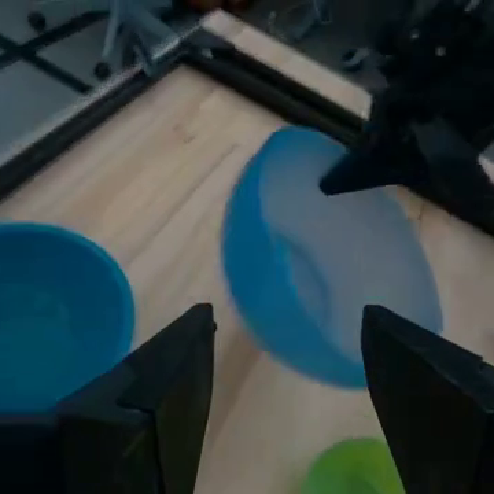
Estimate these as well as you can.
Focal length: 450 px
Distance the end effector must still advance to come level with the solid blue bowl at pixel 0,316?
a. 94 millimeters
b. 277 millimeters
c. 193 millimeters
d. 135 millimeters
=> c
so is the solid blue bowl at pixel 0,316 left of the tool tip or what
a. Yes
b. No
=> a
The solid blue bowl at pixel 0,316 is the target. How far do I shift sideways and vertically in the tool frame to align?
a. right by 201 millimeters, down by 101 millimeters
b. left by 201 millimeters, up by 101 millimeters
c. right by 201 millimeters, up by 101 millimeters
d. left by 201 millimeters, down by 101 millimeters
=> d
